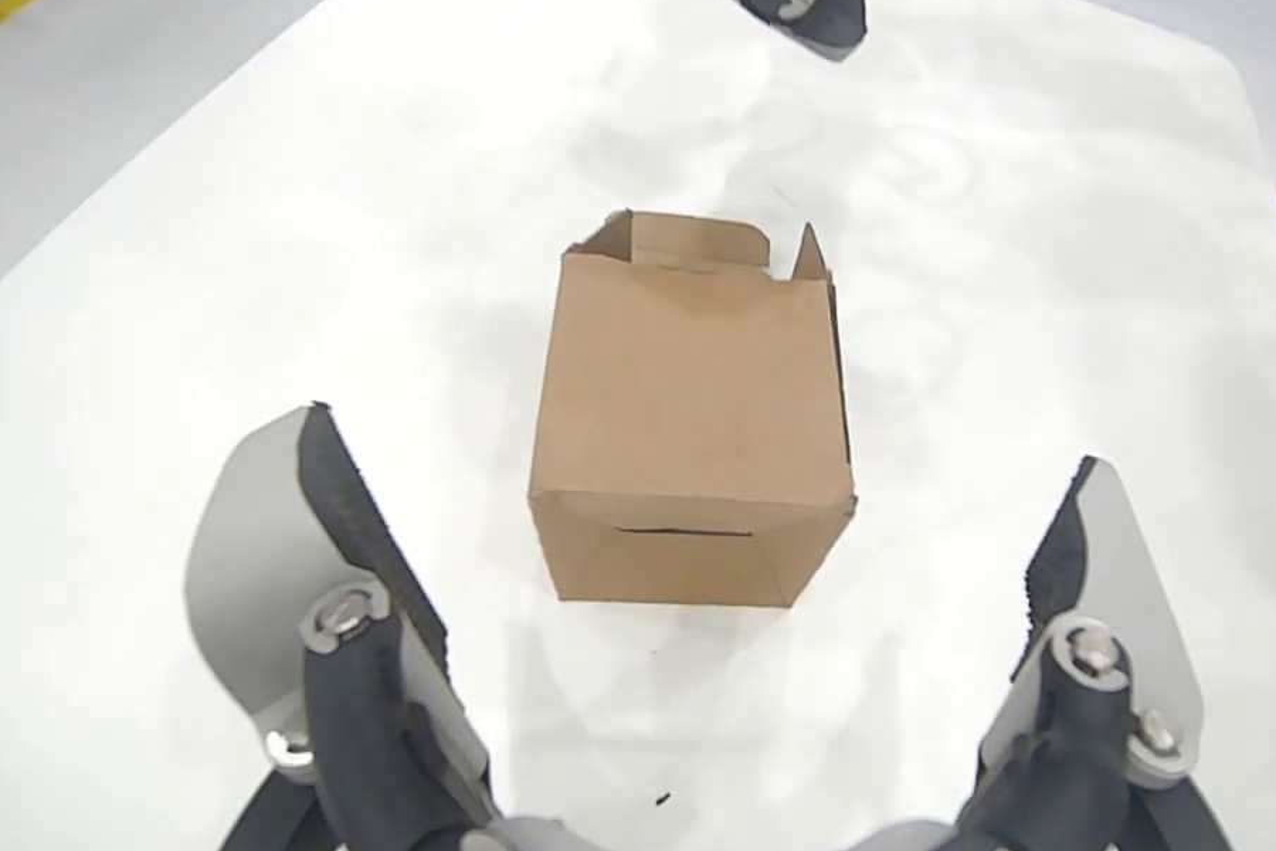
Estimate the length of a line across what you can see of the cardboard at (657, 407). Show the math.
Actual span ≈ 8.0 cm
Endpoints: (540, 403), (844, 415)
Span in pixels = √((844 - 540)² + (415 - 403)²) = 304 px
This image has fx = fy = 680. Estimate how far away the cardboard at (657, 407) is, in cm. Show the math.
Depth = focal length · actual span / span in pixels = 680 · 8.0 / 304 = 17.9 cm
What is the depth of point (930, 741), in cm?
22.0
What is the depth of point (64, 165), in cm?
110.8
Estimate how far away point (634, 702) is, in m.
0.213
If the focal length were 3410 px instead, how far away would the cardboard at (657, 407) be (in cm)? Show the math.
Depth = focal length · actual span / span in pixels = 3410 · 8.0 / 304 = 89.7 cm
